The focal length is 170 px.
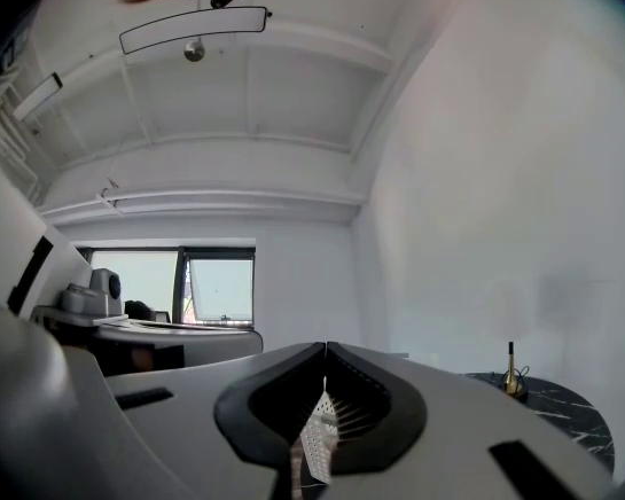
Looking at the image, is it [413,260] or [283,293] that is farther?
[283,293]

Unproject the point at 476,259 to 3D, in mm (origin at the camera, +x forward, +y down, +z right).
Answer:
(556, 33, 698)

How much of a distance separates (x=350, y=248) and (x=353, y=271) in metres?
0.26

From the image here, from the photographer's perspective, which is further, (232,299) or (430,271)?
(232,299)

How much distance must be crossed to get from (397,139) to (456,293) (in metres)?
1.11

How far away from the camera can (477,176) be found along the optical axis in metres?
0.53

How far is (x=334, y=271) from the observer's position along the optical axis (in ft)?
5.84

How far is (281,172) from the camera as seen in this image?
192.4 cm

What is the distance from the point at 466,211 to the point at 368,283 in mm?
1050

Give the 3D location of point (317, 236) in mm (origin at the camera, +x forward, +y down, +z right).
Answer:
(1866, -143, 48)

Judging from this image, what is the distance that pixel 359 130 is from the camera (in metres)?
1.90

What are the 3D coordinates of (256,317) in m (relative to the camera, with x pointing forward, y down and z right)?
(1.504, 0.611, -0.525)

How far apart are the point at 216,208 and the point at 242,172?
0.55 m

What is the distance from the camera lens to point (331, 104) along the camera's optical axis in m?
1.76

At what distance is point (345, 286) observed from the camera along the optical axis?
175.5 cm

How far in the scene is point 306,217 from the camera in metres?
1.82

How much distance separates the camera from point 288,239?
70.62 inches

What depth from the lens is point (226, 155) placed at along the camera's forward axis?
1.87m

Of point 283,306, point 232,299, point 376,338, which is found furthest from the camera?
point 232,299

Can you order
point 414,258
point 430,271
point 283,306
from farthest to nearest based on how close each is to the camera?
point 283,306
point 414,258
point 430,271

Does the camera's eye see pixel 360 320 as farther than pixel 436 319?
Yes

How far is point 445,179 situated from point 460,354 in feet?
2.89

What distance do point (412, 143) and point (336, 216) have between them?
1.02 metres
